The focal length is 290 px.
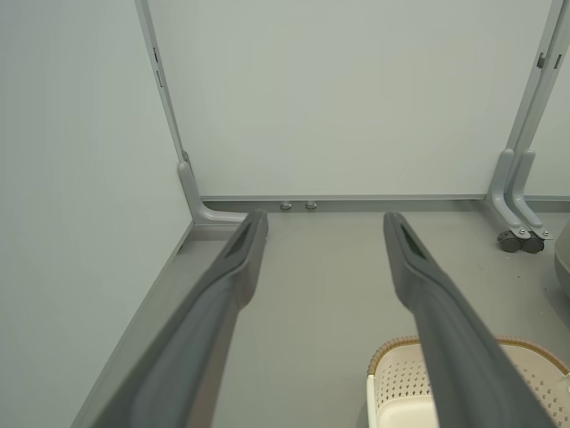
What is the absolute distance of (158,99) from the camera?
2.192 feet

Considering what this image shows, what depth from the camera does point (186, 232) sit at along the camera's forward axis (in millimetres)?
813

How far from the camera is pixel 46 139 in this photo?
0.400m

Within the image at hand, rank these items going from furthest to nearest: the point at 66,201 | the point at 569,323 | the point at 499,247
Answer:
1. the point at 499,247
2. the point at 569,323
3. the point at 66,201

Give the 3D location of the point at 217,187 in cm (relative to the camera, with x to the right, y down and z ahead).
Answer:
(-21.0, -8.4, 93.8)

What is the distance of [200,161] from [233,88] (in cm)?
24.0

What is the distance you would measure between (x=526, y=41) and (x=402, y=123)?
0.349 metres

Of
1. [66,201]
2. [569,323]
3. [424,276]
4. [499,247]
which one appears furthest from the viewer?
[499,247]

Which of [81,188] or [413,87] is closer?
[81,188]

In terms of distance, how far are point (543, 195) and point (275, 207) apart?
0.889 m

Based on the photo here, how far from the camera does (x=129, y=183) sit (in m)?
0.575

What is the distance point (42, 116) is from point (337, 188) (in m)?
0.704

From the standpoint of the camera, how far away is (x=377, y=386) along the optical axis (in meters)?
0.444

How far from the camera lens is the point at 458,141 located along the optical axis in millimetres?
785

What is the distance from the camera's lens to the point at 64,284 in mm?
435

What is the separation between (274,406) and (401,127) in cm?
72.4

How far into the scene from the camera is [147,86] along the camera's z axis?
62.2cm

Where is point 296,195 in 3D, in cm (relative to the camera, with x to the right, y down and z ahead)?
(3.9, -6.1, 93.4)

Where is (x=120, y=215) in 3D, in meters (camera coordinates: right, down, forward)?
(-0.293, 0.002, 0.551)

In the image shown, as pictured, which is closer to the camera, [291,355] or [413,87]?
[291,355]

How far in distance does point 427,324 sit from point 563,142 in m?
1.058

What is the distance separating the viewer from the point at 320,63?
0.707m

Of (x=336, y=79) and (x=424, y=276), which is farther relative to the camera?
(x=336, y=79)
